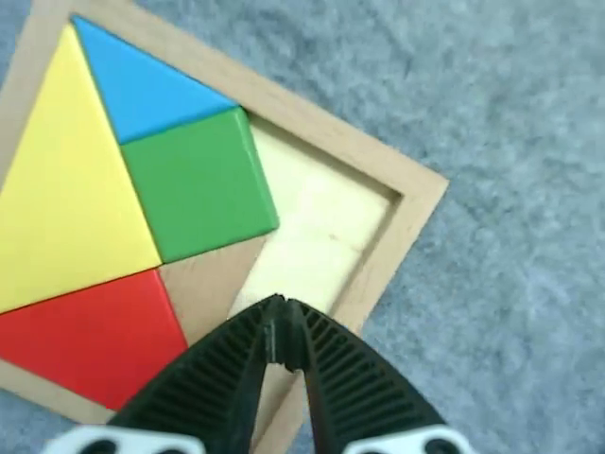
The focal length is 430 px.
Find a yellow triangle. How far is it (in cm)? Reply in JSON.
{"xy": [74, 232], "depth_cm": 12.5}
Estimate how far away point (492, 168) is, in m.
0.125
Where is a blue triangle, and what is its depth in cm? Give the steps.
Location: (147, 95)
Edges: (115, 132), (155, 58)
Span in the image = √((155 - 115)² + (132 - 58)²) = 84 px
Real span ≈ 2.3 cm
Depth = focal length · real span / span in the image = 430 · 2.3 / 84 = 11.8 cm
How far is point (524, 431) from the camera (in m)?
0.142
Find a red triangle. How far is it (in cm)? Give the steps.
Location: (101, 340)
Edges: (29, 370), (178, 326)
Span in the image = √((178 - 29)² + (370 - 326)²) = 155 px
Real span ≈ 5.0 cm
Depth = focal length · real span / span in the image = 430 · 5.0 / 155 = 13.9 cm
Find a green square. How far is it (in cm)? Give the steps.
Location: (196, 172)
Edges: (182, 126), (220, 246)
Span in the image = √((220 - 182)² + (246 - 126)²) = 126 px
Real span ≈ 3.5 cm
Depth = focal length · real span / span in the image = 430 · 3.5 / 126 = 11.9 cm
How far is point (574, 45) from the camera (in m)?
0.118
